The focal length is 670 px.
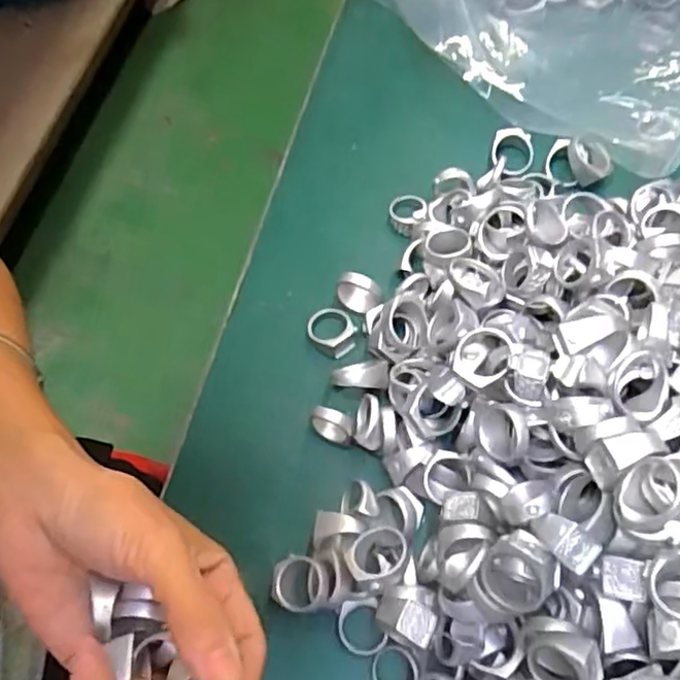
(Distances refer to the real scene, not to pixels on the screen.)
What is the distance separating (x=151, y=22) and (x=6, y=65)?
39.2 centimetres

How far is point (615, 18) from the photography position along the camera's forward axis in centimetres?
39.3

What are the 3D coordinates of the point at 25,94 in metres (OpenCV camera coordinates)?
(-0.576, -0.450, 1.221)

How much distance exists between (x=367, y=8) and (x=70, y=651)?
384mm

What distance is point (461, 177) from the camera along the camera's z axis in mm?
355

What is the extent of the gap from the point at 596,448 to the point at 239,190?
1096mm

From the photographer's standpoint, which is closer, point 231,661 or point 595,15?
point 231,661

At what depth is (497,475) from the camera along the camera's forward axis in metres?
0.272

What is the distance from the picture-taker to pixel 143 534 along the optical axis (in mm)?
233

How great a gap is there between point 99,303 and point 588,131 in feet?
3.178

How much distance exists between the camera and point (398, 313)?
0.329 meters

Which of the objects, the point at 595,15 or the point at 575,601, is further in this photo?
the point at 595,15

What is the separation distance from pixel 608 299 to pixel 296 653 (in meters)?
0.200

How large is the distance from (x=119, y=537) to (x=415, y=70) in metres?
0.306

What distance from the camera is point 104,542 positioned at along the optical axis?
0.767 ft

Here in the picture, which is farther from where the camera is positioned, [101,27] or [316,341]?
[101,27]

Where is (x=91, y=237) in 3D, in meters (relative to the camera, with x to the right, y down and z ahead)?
(-0.454, -0.187, 1.223)

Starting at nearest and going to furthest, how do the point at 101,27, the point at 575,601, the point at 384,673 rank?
the point at 575,601 → the point at 384,673 → the point at 101,27

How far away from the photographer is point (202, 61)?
1404mm

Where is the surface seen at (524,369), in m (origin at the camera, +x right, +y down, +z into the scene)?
(0.072, 0.011, 0.264)

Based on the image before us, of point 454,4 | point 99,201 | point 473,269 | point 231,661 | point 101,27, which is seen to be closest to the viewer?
point 231,661

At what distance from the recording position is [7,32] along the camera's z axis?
1.170 metres

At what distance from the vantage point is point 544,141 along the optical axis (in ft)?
1.218
